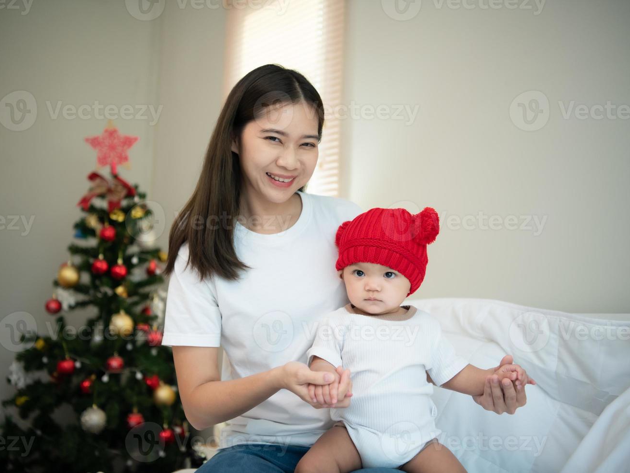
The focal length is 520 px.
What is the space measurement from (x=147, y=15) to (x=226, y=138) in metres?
3.30

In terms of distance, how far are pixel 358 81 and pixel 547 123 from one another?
1.04 m

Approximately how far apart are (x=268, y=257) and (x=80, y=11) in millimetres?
3231

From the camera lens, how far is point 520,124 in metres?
1.96

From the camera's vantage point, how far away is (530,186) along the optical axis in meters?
1.91

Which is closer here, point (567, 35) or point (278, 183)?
point (278, 183)

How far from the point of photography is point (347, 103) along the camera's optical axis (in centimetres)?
267

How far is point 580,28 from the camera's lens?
1.82 metres

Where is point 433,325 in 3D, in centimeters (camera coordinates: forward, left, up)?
(123, -28, -21)

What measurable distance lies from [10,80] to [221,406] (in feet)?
10.1

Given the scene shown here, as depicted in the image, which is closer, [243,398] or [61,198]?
[243,398]

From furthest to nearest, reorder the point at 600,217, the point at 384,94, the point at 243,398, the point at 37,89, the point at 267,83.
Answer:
the point at 37,89
the point at 384,94
the point at 600,217
the point at 267,83
the point at 243,398

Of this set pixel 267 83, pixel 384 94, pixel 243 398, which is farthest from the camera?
pixel 384 94

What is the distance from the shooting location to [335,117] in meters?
2.75

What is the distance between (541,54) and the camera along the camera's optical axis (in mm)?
1911

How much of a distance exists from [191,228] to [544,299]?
1.28 metres

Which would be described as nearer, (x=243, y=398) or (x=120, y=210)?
(x=243, y=398)

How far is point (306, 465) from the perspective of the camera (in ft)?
3.45

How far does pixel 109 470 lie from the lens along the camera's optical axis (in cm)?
256

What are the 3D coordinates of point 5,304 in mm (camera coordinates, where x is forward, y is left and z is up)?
(3205, 1940, -424)

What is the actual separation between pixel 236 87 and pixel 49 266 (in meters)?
2.62

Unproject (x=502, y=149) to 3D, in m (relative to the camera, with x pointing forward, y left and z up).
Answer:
(2.01, -0.72, 0.34)

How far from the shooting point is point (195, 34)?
3816mm
